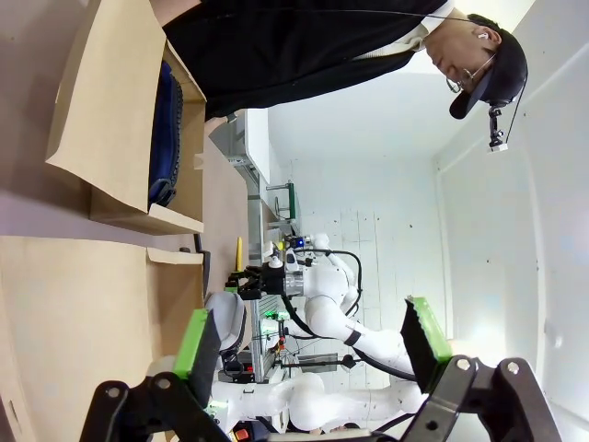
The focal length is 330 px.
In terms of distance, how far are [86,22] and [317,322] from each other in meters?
0.828

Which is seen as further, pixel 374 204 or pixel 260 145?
pixel 374 204

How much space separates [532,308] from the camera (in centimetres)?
184.3

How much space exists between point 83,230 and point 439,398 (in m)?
0.383

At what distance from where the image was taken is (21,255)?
0.564ft

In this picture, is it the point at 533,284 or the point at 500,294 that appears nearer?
the point at 533,284

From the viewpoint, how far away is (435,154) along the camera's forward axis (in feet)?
11.728

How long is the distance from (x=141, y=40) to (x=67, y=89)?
4.67 inches

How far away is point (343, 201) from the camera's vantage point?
12.418 ft

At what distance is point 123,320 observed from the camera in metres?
0.278

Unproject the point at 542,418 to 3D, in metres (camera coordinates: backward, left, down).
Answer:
(-0.062, -0.068, 0.053)

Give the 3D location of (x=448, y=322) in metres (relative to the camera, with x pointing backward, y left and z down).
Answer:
(-3.333, -1.712, 1.074)

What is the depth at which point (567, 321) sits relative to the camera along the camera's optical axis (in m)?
1.452

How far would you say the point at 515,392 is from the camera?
0.074 metres

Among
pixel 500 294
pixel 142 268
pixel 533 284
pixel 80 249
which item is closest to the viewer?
pixel 80 249

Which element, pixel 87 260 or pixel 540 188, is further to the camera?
pixel 540 188

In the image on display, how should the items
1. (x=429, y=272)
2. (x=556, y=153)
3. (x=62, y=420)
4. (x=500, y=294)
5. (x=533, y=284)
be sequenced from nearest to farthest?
(x=62, y=420) < (x=556, y=153) < (x=533, y=284) < (x=500, y=294) < (x=429, y=272)

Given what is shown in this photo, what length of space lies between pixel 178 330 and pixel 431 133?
3.287m

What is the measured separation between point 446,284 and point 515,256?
1391 millimetres

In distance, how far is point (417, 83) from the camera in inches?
96.19

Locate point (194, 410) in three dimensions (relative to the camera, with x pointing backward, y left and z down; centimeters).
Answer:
(-8.3, 2.9, 5.3)

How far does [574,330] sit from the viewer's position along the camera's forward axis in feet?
4.509

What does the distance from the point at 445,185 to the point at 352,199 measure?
108.1cm
